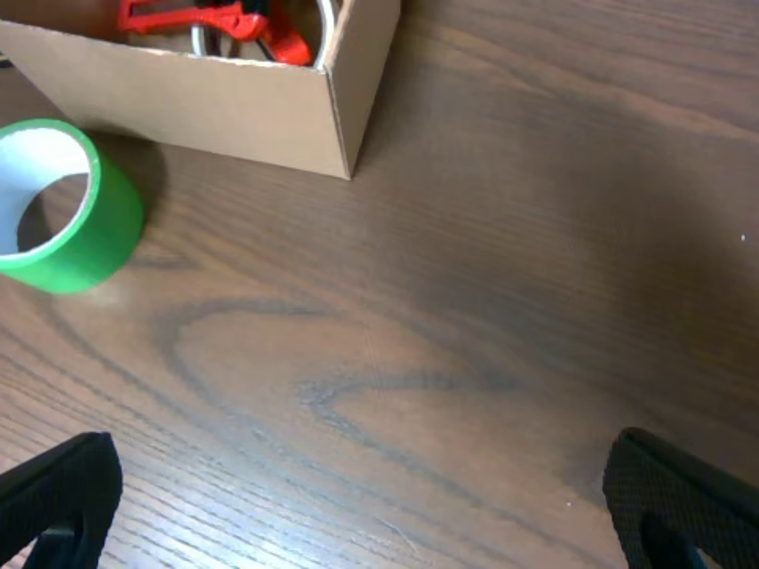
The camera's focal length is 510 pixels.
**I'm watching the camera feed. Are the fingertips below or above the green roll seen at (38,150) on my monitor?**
Below.

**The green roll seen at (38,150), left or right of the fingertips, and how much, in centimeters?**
19.2 cm to the left.

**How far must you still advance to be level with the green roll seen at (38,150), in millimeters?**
Around 234 mm.

